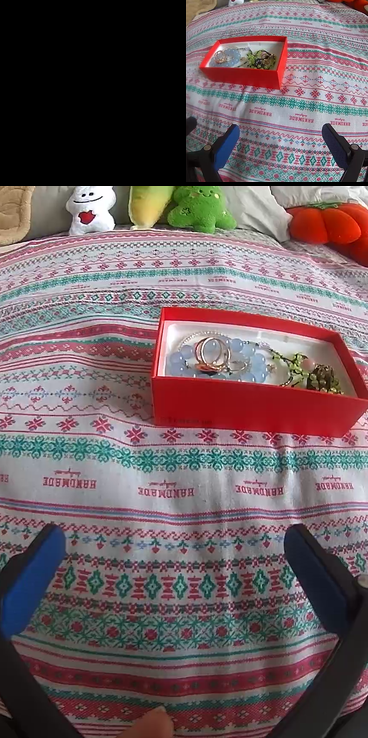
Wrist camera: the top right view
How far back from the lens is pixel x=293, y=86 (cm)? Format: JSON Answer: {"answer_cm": 19.9}
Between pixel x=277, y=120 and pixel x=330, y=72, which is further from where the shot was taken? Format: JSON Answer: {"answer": "pixel x=330, y=72"}
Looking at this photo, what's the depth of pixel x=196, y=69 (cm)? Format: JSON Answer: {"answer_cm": 24.1}
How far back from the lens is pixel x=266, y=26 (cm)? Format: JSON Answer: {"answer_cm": 30.5}
